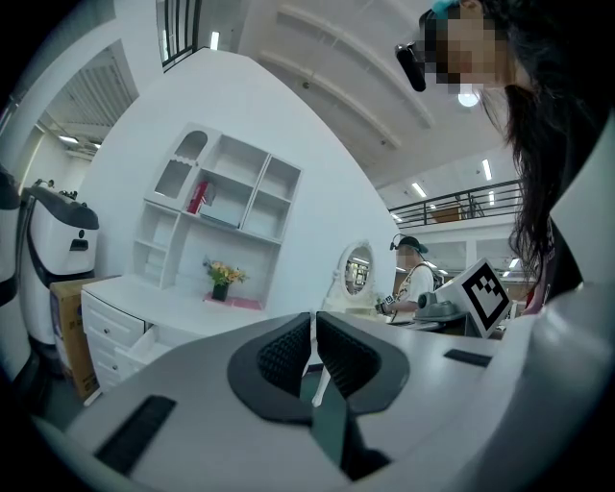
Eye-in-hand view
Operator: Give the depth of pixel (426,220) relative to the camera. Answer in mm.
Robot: 3558mm
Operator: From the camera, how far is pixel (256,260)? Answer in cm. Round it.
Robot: 115cm
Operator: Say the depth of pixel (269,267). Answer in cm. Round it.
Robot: 113cm
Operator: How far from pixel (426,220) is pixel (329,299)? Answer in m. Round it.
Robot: 4.08m
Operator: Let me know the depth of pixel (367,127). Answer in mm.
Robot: 4034mm
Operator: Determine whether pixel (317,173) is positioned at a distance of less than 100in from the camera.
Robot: yes
